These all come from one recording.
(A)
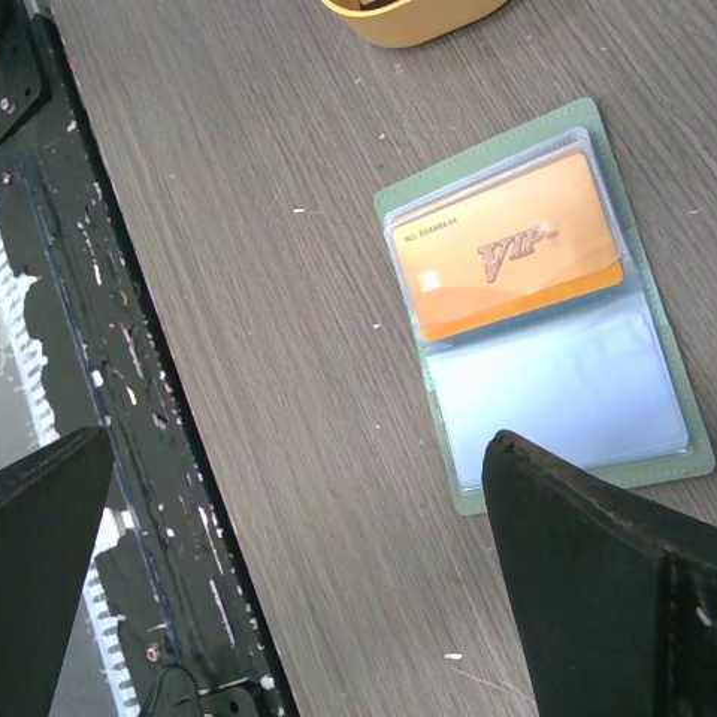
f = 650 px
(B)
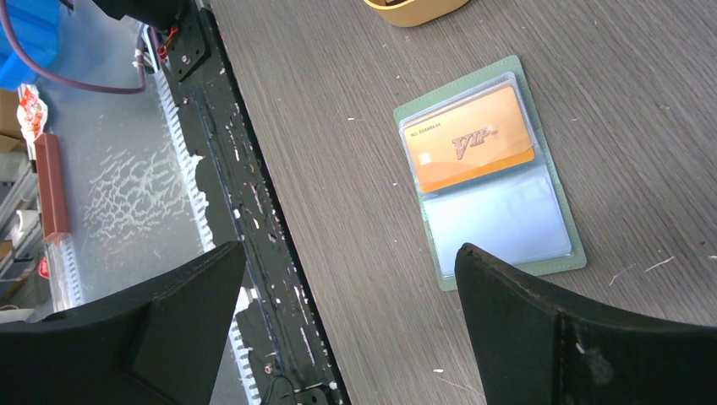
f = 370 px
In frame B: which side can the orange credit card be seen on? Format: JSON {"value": "right"}
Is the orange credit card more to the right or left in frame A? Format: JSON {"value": "right"}
